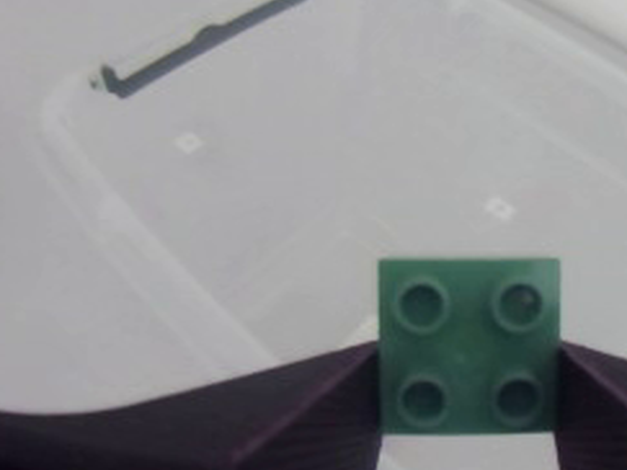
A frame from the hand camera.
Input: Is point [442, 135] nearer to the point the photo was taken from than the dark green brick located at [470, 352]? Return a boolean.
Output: false
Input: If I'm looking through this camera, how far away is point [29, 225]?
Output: approx. 39.1 centimetres
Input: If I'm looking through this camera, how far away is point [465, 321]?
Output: approx. 9.6 centimetres
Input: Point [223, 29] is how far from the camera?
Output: approx. 25.2 centimetres
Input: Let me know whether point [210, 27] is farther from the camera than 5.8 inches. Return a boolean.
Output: true
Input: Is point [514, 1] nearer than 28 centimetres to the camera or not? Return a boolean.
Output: false
